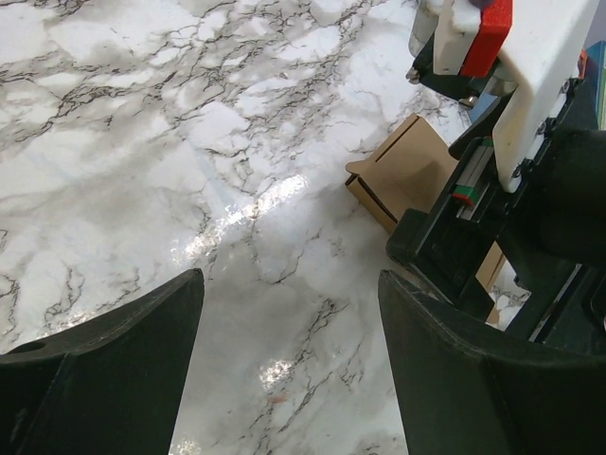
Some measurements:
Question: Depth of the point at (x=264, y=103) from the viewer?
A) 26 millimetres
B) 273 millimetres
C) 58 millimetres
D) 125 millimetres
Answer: B

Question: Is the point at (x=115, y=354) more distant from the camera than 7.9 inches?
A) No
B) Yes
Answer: A

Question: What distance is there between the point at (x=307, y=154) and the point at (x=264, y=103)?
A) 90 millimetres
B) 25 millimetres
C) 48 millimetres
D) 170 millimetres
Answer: C

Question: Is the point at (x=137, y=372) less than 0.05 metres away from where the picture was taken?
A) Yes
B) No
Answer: B

